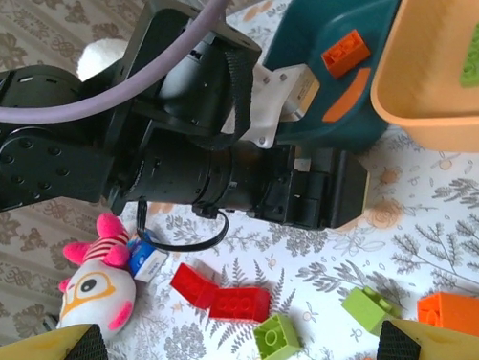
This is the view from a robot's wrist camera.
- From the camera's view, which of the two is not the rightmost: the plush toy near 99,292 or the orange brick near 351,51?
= the plush toy
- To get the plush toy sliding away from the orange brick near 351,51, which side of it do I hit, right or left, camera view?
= right
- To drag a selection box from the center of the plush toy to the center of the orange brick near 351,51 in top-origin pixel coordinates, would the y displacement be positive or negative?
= negative
